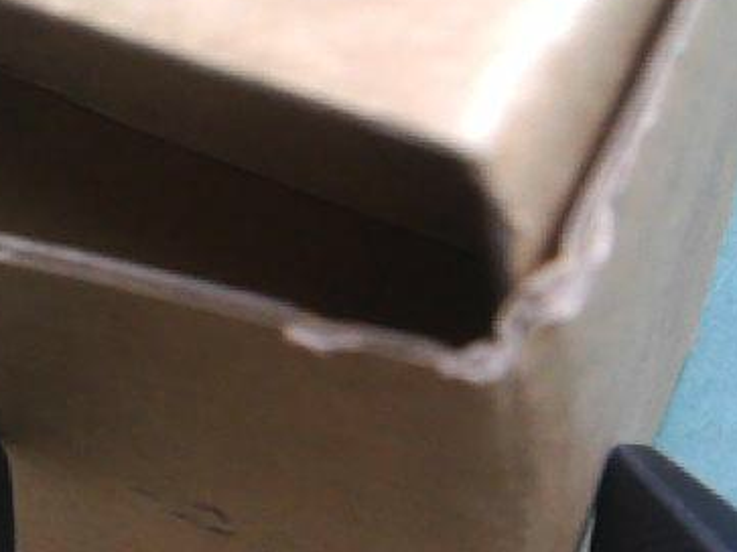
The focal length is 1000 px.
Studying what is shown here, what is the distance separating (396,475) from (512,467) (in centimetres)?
1.1

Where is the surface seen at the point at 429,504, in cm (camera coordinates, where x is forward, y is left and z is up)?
(8.7, -0.5, -1.9)

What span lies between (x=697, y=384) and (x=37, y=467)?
16.5cm

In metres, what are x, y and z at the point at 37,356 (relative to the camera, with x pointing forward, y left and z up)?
(0.090, 0.030, -0.007)

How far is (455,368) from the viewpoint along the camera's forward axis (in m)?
0.065

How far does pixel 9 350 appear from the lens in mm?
91

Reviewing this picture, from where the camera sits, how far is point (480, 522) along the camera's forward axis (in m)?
0.088

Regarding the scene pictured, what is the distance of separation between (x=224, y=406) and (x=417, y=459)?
1.7 cm

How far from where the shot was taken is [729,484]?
230mm

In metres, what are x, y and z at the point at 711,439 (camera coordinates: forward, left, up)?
(0.235, -0.077, -0.037)

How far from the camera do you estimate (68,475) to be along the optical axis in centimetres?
12.4

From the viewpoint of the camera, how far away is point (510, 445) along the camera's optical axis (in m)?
0.074

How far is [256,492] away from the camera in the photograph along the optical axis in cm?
10.0

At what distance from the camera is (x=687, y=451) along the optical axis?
9.24 inches

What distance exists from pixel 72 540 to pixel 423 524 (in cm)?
8.9

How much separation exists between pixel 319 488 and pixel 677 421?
0.164 meters

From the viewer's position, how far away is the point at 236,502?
0.106 meters
